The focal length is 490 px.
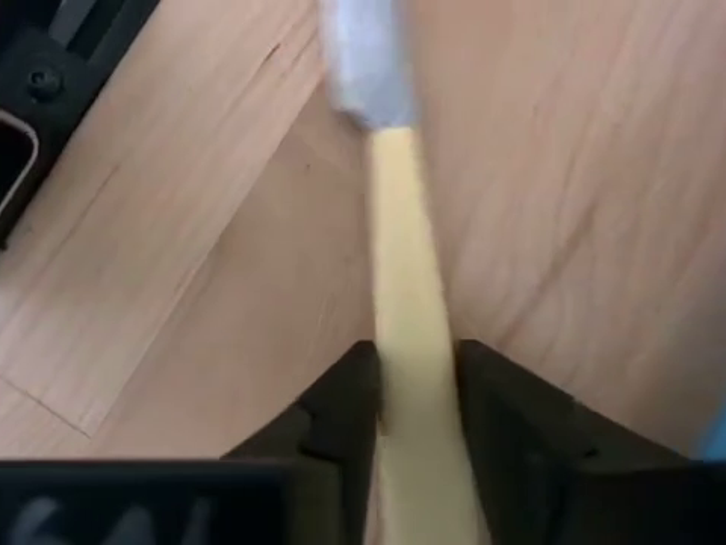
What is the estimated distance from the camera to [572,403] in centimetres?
7.4

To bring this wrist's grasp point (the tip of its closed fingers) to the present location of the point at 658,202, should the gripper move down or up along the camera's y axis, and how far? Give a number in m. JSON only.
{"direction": "up", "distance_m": 0.032}

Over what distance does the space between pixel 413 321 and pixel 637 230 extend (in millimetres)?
47

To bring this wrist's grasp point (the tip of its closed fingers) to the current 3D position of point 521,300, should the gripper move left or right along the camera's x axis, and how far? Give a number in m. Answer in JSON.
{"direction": "right", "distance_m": 0.019}

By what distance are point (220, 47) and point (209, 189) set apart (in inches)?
1.08

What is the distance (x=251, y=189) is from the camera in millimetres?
93

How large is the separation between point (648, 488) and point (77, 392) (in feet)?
0.31

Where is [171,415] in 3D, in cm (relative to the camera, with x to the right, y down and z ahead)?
(-3.6, 2.7, 9.1)

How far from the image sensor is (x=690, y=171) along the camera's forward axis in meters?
0.09

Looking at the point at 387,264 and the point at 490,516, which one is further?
the point at 387,264

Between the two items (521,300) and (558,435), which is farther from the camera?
(521,300)

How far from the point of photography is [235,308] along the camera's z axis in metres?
0.09

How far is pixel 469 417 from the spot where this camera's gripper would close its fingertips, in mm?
19

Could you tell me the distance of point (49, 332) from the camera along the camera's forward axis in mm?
94

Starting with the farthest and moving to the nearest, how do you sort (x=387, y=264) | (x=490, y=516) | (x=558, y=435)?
(x=387, y=264)
(x=490, y=516)
(x=558, y=435)

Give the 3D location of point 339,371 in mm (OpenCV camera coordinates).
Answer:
(-4, 18, 87)

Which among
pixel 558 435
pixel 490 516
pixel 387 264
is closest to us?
pixel 558 435

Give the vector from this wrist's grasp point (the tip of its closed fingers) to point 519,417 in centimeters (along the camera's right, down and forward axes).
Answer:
(1.2, 0.2, -3.7)

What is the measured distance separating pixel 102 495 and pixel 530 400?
6.0 centimetres

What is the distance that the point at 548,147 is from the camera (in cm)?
9.2

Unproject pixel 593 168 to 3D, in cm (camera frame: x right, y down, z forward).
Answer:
(4.3, -1.9, 9.1)

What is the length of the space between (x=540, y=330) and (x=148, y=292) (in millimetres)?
74

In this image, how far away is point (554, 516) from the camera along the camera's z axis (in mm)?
61

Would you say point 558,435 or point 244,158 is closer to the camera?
point 558,435

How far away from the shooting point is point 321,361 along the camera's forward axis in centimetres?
9.3

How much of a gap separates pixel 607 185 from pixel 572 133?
0.45 inches

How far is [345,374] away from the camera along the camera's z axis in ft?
0.28
